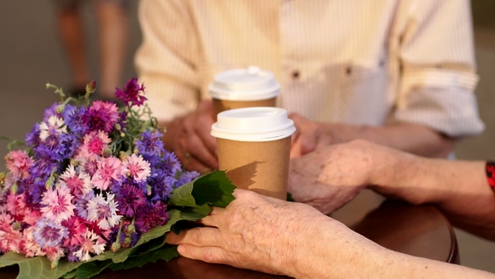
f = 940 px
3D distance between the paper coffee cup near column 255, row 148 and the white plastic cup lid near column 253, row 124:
0.03 m
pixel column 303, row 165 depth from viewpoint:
1.15 m
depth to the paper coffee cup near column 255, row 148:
1.02 m
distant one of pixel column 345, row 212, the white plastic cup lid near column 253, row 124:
pixel column 345, row 212
